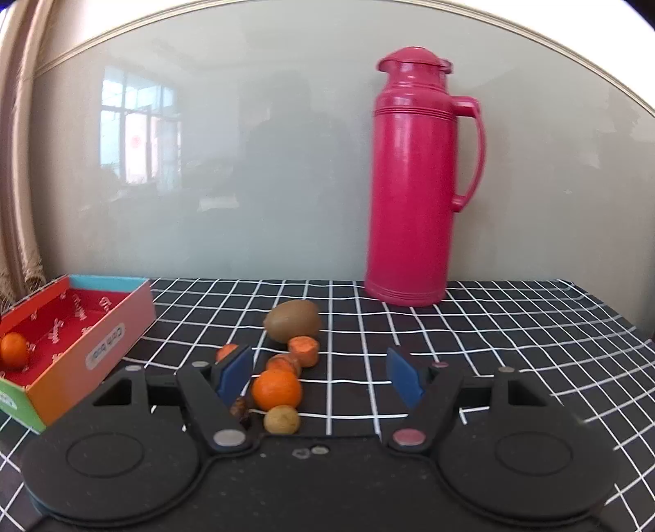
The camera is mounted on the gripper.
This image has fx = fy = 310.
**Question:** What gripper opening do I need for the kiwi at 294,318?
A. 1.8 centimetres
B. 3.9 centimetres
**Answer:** B.

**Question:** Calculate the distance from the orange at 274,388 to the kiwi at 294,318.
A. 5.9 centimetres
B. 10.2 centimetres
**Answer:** B.

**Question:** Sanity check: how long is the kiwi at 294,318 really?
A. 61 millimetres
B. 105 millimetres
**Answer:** A.

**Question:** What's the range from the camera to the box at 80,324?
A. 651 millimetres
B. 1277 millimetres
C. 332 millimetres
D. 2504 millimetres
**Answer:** C.

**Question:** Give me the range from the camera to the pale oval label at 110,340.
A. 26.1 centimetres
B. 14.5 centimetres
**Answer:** A.

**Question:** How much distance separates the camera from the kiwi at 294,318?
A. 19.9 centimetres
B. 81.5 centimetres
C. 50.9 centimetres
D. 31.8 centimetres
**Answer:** D.

